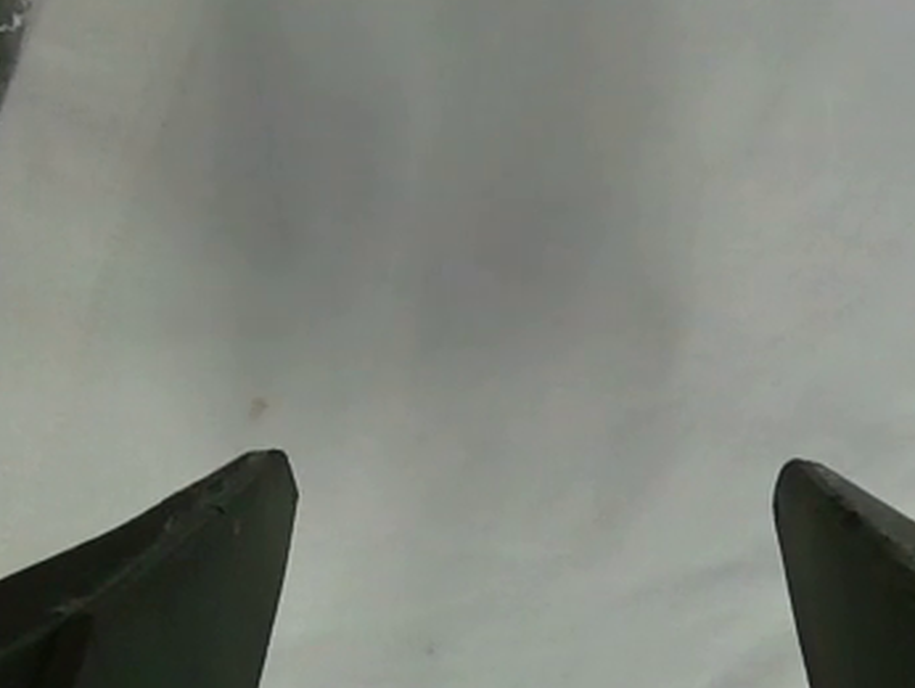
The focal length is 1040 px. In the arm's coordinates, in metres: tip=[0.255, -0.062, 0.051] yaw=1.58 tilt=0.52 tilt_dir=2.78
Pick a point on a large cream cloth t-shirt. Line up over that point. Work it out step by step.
Large cream cloth t-shirt: pixel (551, 123)
Where the gripper would land: (488, 379)
Gap right in the picture ~ 0.011 m
Gap up in the picture ~ 0.046 m
Picture right, in the arm's axes = (cos(yaw), sin(yaw)) = (cos(1.58), sin(1.58)) = (-0.009, 1.000)
Picture up, in the arm's axes = (-sin(yaw), cos(yaw)) = (-1.000, -0.009)
Move = gap right * picture right + gap up * picture up = 0.011 * (-0.009, 1.000) + 0.046 * (-1.000, -0.009) = (-0.046, 0.011) m
Target = tip + move = (0.255, -0.062) + (-0.046, 0.011) = (0.209, -0.051) m
Distance to move = sqrt((-0.046)**2 + 0.011**2) = 0.047 m
Lined up before the move (within 0.02 m)? 0.047 >= 0.02, so no
